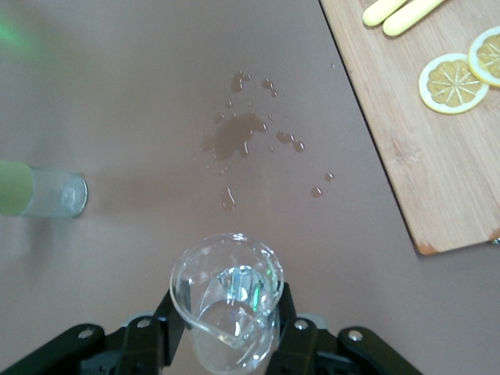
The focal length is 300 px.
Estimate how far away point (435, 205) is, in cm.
28.2
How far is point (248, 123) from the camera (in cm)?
38.2
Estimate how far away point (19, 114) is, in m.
0.55
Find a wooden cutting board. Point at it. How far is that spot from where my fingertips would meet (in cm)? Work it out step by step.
Where the fingertips would meet: pixel (231, 298), depth ≈ 16.4 cm
Wooden cutting board: pixel (440, 158), depth ≈ 28.5 cm
Forward = object depth − fingertip depth = 28.5 − 16.4 = 12.1 cm
Right of the fingertips ≈ 19.0 cm
Down from the fingertips ≈ -8.9 cm
Distance = √(forward² + right² + down²) = √(12.1² + 19.0² + (-8.9)²) = 24.2 cm
